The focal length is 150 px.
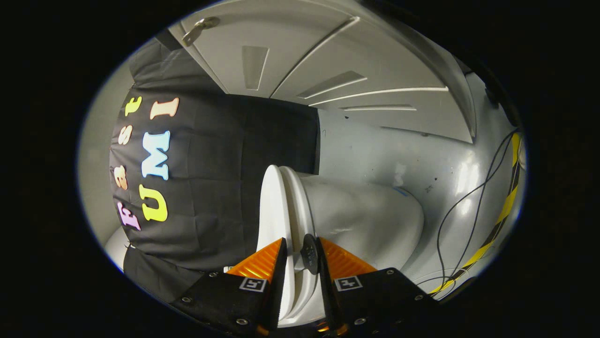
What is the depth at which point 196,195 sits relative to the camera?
0.834 meters

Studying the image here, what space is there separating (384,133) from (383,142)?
3.4 centimetres

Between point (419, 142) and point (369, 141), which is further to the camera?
point (369, 141)

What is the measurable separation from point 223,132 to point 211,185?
0.406 metres

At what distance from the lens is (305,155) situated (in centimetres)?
106.5

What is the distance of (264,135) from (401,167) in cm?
85.1

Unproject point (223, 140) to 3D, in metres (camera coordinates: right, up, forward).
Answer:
(-0.527, 0.255, 0.867)

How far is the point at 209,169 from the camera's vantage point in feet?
2.797

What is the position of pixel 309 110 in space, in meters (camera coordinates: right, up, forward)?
(0.028, 0.555, 1.059)

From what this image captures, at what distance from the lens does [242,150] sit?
915 mm

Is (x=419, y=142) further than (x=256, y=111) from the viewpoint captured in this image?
No

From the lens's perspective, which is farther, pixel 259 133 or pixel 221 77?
pixel 259 133

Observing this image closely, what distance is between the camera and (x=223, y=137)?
864 mm

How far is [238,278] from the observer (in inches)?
2.66

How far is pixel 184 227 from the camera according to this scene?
0.813 m

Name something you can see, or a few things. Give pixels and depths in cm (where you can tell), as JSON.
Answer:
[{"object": "toilet lid", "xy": [274, 206]}, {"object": "black cloth", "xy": [210, 187], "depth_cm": 86.6}, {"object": "small dark bumper", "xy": [310, 254]}, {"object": "pale panelled door", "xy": [328, 61]}, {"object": "grey floor", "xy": [398, 155], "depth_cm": 33.9}]

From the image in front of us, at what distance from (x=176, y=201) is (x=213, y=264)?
659 mm

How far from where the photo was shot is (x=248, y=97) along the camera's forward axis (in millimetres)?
883
